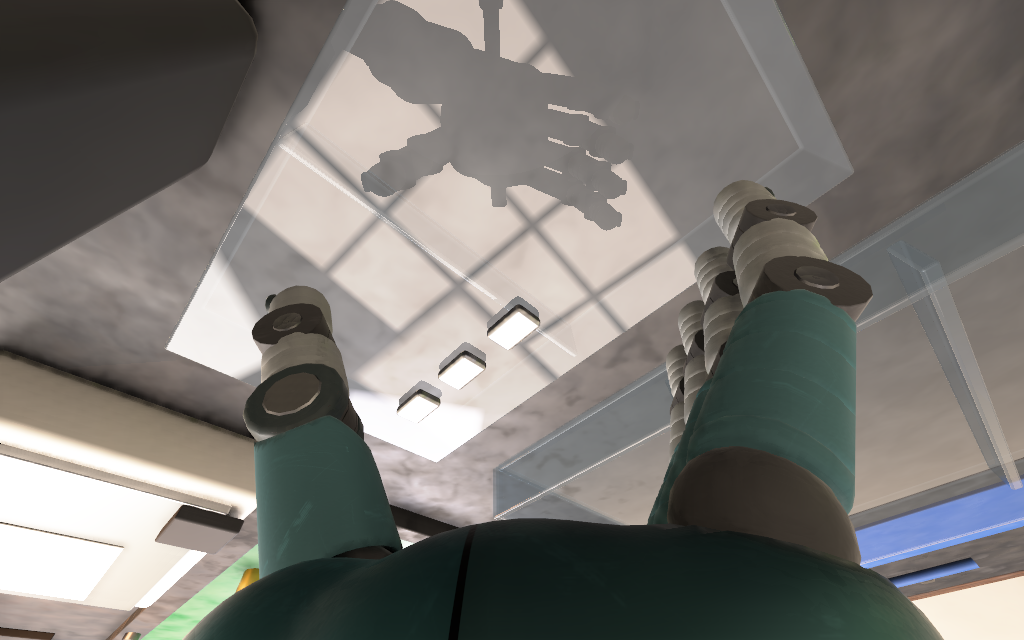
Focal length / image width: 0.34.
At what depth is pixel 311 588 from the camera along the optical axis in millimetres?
42

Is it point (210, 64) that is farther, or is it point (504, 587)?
point (210, 64)

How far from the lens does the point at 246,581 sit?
0.517m

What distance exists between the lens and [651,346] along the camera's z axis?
0.315 m

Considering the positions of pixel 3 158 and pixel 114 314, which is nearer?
pixel 3 158

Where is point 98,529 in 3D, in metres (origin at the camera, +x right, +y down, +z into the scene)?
(-0.368, 0.186, 0.343)

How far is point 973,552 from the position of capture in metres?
0.662

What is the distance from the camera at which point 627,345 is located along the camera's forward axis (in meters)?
0.313

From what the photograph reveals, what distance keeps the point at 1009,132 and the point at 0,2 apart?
41.6cm

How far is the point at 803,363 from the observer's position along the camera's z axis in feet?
0.180

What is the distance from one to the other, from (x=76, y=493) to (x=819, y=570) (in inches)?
18.56

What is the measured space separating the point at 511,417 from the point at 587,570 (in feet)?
1.123

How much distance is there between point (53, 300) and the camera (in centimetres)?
26.3

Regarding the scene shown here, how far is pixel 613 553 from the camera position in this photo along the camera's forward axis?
3.5 cm

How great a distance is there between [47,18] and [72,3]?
1.2cm

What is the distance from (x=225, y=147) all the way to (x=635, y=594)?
0.873 ft

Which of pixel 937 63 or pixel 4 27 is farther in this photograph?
pixel 937 63

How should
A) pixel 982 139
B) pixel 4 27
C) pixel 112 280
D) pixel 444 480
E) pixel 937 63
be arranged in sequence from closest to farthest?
pixel 4 27
pixel 937 63
pixel 982 139
pixel 112 280
pixel 444 480

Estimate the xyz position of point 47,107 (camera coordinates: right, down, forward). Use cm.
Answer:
(-11.1, -5.1, 9.2)

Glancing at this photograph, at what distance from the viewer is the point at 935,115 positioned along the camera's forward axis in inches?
8.32

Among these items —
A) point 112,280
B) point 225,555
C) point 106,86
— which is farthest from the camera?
point 225,555

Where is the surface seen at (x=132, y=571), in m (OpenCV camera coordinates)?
(-0.399, 0.265, 0.405)

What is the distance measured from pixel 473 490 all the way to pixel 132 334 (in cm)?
34.6
